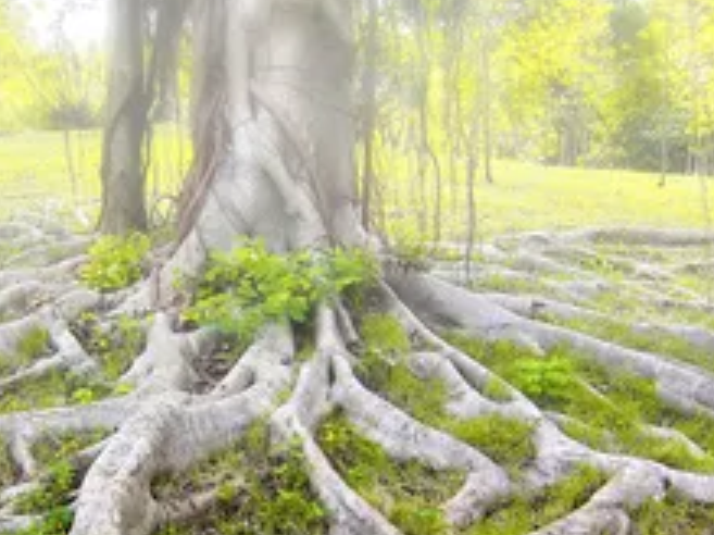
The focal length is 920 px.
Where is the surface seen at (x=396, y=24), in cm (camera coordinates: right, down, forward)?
(20, -157, 641)

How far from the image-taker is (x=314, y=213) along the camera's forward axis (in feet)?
17.6

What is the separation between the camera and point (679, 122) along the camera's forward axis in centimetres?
2931

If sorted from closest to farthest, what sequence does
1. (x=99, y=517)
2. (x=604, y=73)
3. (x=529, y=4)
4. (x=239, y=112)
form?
1. (x=99, y=517)
2. (x=239, y=112)
3. (x=529, y=4)
4. (x=604, y=73)

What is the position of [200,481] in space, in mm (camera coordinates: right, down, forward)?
(-610, 832, 3477)

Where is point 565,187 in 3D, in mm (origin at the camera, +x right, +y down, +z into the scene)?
(3861, -1466, 19397)

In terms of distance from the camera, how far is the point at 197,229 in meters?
5.35

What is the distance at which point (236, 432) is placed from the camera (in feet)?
12.3

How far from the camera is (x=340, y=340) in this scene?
4.64 m

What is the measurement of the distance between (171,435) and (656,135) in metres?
31.4

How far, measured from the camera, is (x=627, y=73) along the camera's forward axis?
33.0m

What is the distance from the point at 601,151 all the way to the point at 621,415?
33525 millimetres

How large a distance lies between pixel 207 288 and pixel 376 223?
58.0 inches

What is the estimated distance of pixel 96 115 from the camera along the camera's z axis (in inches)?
325

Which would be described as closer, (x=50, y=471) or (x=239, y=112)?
(x=50, y=471)

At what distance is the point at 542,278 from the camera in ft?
23.9

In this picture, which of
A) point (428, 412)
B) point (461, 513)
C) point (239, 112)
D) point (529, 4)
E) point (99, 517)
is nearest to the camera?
point (99, 517)

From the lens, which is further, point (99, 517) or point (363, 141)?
point (363, 141)

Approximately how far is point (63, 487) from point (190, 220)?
247 centimetres

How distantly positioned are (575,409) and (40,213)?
792 cm

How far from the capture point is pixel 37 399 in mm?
4194

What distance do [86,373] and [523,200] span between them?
11835mm

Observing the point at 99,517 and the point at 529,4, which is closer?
the point at 99,517
